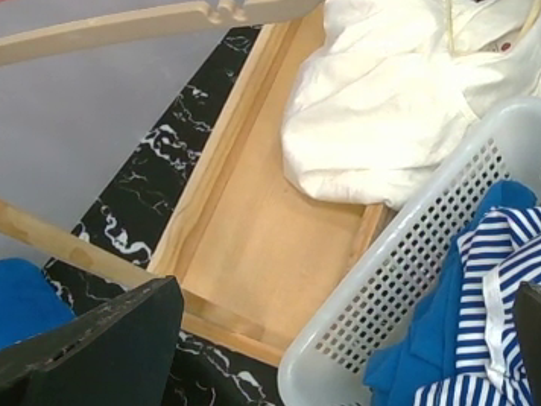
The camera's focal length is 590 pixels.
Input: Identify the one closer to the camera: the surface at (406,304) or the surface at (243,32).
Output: surface at (406,304)
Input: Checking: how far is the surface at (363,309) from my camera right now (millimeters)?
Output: 502
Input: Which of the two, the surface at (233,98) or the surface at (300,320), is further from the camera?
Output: surface at (233,98)
